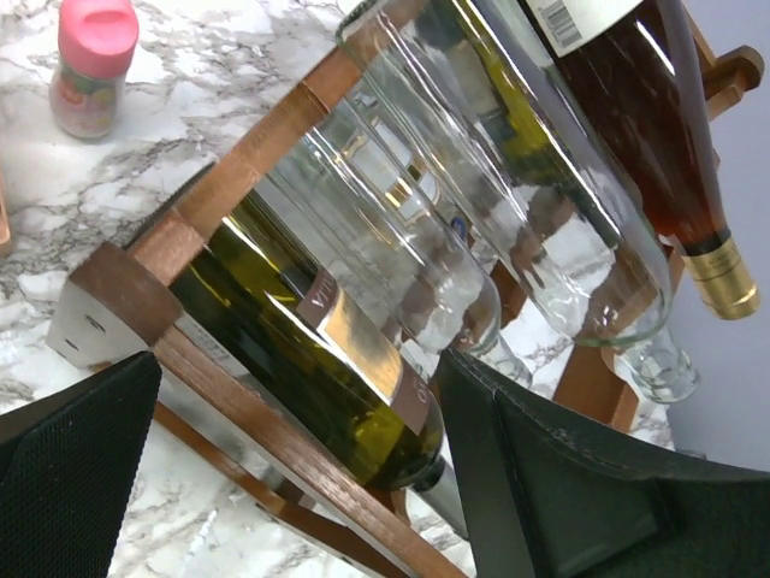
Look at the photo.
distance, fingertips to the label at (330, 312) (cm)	10.9
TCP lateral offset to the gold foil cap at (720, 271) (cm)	25.1 right
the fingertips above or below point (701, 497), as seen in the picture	above
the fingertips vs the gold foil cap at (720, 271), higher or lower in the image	lower
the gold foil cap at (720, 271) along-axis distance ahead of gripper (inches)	5.1
